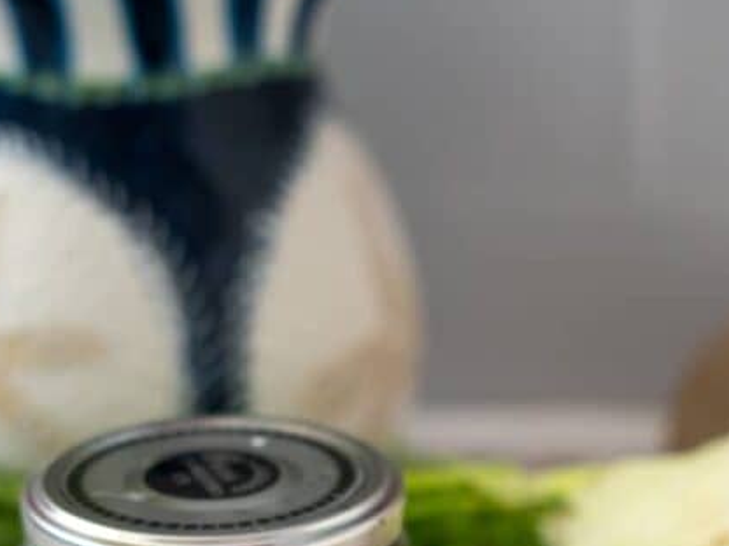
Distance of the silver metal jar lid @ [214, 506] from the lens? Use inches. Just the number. 24.3
